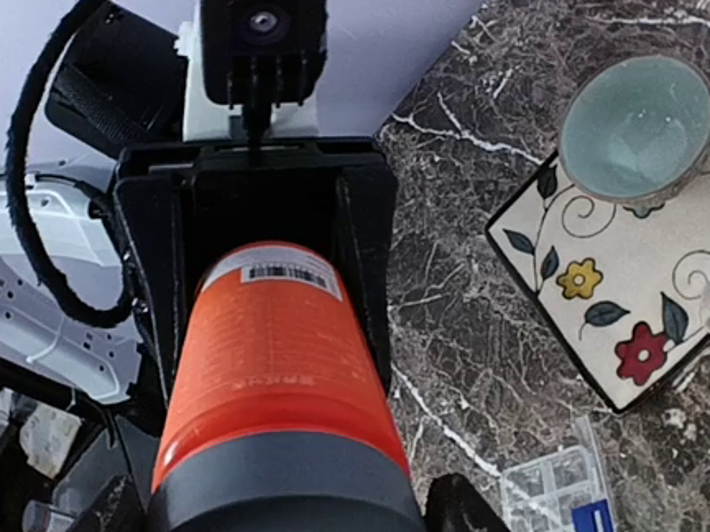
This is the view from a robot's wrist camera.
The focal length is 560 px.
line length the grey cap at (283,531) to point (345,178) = 13.1 cm.
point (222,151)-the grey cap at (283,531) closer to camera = The grey cap at (283,531).
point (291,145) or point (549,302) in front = Point (291,145).
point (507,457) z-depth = 38.7 cm.
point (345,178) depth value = 18.9 cm.
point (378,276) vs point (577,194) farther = Point (577,194).
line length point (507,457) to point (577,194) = 20.9 cm.
